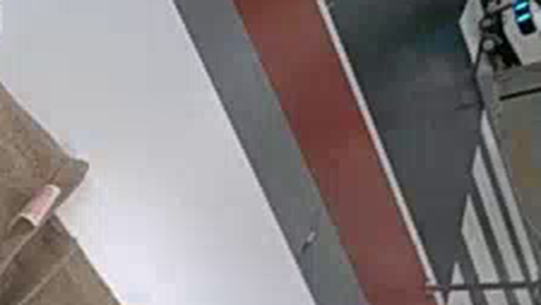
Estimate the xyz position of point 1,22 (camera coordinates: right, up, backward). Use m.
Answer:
(-0.172, 0.083, -0.311)

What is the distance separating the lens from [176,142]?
1.430 ft

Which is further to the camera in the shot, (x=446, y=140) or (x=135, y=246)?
(x=446, y=140)

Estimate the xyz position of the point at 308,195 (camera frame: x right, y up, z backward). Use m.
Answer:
(0.171, -0.204, -2.514)

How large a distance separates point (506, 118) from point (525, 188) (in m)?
0.897

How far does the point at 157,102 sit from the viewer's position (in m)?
0.424

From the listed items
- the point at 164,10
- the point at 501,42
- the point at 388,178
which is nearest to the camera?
the point at 164,10

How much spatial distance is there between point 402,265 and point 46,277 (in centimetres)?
314.7

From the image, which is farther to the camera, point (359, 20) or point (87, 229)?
point (359, 20)

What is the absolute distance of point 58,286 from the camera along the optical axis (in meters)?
0.306

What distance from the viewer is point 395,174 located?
11.105 ft

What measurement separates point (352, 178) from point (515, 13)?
16.348 feet

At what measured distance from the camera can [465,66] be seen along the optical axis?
19.211ft

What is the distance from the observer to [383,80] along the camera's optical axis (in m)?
3.534

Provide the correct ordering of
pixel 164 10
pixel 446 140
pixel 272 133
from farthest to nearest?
pixel 446 140 → pixel 272 133 → pixel 164 10

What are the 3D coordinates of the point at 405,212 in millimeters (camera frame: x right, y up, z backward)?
(824, -376, -3415)

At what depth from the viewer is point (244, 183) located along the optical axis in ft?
1.657

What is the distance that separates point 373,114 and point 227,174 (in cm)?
286.4

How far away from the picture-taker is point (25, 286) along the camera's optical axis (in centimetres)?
28.7

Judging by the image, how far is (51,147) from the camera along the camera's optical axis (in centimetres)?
32.4

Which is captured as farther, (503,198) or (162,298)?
(503,198)

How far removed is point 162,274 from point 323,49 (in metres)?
2.628

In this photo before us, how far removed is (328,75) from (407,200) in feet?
3.566
